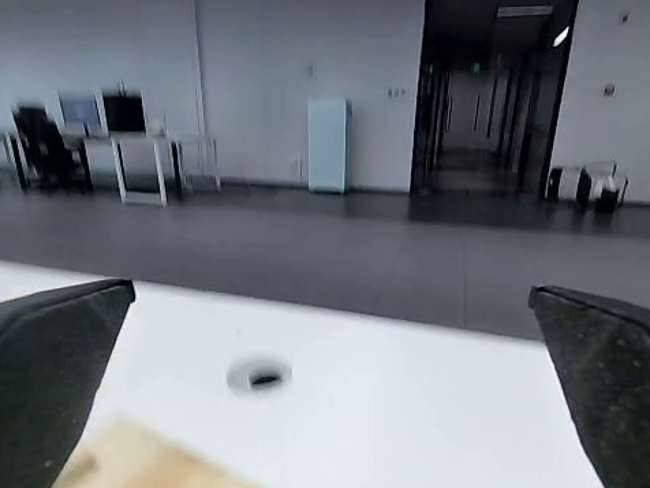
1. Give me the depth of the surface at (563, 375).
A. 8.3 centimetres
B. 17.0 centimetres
A
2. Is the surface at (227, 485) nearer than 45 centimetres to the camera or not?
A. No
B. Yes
B
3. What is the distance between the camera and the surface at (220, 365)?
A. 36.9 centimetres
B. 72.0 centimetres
A
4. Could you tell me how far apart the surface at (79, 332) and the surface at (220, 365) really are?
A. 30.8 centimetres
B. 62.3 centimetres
A
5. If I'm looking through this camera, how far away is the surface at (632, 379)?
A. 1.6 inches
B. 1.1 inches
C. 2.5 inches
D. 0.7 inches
C
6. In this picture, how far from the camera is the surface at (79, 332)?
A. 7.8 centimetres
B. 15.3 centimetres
A
